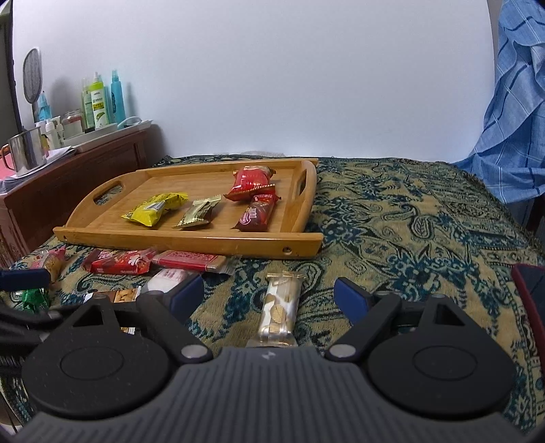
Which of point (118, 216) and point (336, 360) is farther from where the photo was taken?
point (118, 216)

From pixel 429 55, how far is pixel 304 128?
15.90 inches

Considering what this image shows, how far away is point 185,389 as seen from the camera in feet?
0.14

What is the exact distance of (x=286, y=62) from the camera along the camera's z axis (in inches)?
21.80

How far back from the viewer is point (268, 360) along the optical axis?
54mm

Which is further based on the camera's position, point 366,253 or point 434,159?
point 434,159

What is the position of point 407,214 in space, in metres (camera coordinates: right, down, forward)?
(0.175, -0.004, 0.290)

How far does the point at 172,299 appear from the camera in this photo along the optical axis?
0.09 m

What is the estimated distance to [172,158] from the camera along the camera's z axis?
693 mm

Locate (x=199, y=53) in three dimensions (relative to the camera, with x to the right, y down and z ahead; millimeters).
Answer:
(-196, -455, 582)

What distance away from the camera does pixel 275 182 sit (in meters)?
0.39

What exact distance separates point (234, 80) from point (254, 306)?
60.6 centimetres

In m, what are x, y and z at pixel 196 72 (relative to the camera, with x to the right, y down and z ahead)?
(-0.208, -0.408, 0.611)

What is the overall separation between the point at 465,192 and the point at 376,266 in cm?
30.8

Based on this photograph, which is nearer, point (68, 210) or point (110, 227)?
point (110, 227)

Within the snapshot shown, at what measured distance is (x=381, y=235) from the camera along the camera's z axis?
0.26 m

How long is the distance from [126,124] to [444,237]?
0.85 m

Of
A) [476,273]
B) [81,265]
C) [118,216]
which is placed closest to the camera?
[476,273]

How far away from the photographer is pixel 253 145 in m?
0.68

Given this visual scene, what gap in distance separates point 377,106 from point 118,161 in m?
0.68

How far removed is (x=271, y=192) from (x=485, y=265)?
0.879 feet

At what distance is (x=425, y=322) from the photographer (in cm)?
6.4

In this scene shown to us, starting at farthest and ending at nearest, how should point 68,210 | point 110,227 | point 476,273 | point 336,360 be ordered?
point 68,210 → point 110,227 → point 476,273 → point 336,360
